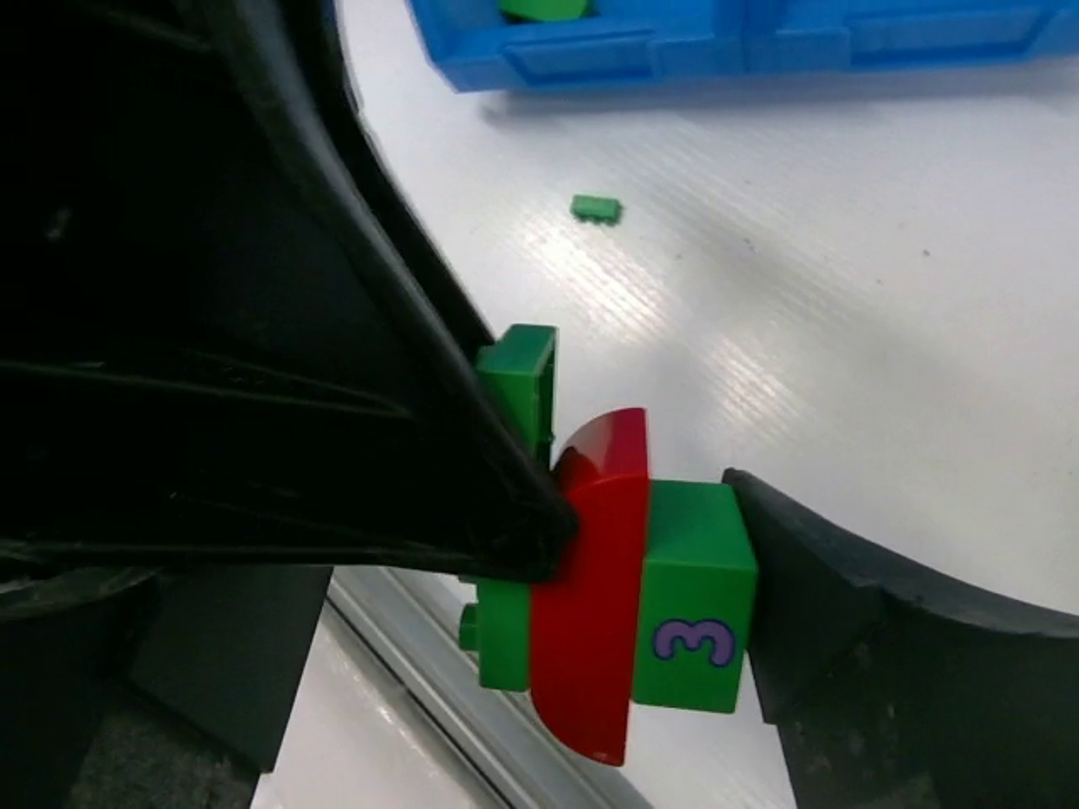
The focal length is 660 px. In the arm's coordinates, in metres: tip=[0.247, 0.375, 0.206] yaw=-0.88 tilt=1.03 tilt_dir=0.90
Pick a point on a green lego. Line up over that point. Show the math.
Green lego: at (698, 577)
Where the gripper would land: (528, 484)
Gap right in the image ≈ 0.041 m
Gap up in the image ≈ -0.015 m
Image right, in the arm's axes = (cos(yaw), sin(yaw)) = (cos(-0.88), sin(-0.88)) = (0.637, -0.771)
Image up, in the arm's axes = (-sin(yaw), cos(yaw)) = (0.771, 0.637)
Move = gap right × image right + gap up × image up = 0.041 × (0.637, -0.771) + (-0.015) × (0.771, 0.637) = (0.015, -0.041) m
New position = tip + move = (0.247, 0.375) + (0.015, -0.041) = (0.262, 0.334) m
Length of the move = √(0.015² + (-0.041)²) = 0.044 m
Lined up before moving (within 0.02 m)? 0.044 ≥ 0.02, so no
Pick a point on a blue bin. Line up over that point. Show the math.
Blue bin: at (634, 41)
Where the gripper would land: (528, 484)
Gap right in the image ≈ -0.002 m
Gap up in the image ≈ 0.196 m
Image right, in the arm's axes = (cos(yaw), sin(yaw)) = (cos(-0.88), sin(-0.88)) = (0.637, -0.771)
Image up, in the arm's axes = (-sin(yaw), cos(yaw)) = (0.771, 0.637)
Move = gap right × image right + gap up × image up = -0.002 × (0.637, -0.771) + 0.196 × (0.771, 0.637) = (0.150, 0.126) m
New position = tip + move = (0.247, 0.375) + (0.150, 0.126) = (0.397, 0.501) m
Length of the move = √(0.150² + 0.126²) = 0.196 m
Lined up before moving (within 0.02 m)? 0.196 ≥ 0.02, so no
